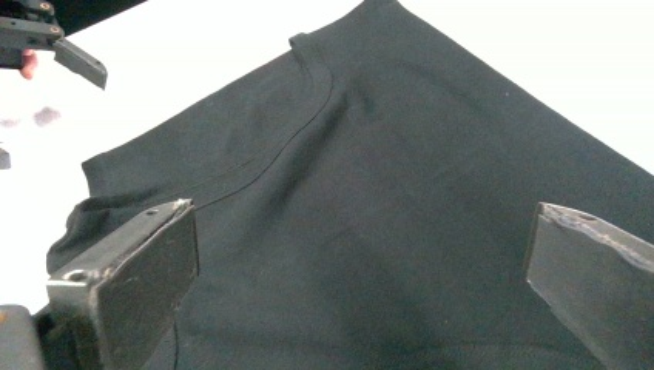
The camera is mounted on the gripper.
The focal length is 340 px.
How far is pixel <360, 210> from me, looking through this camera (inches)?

About 8.7 inches.

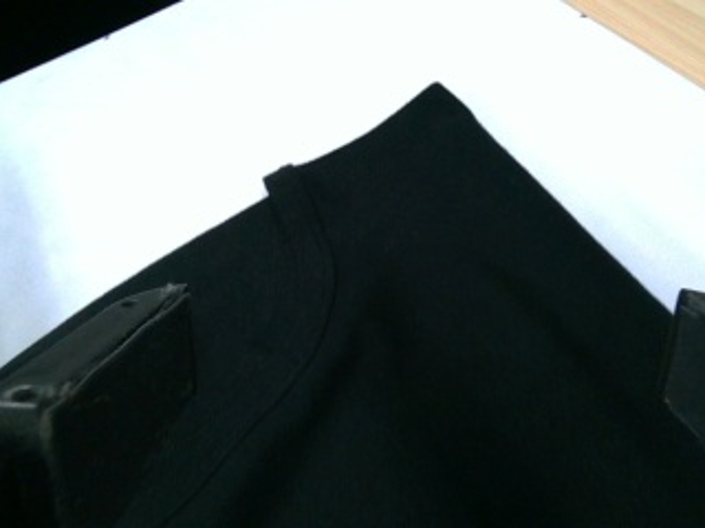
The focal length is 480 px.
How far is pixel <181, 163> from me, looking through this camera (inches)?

About 10.7 inches.

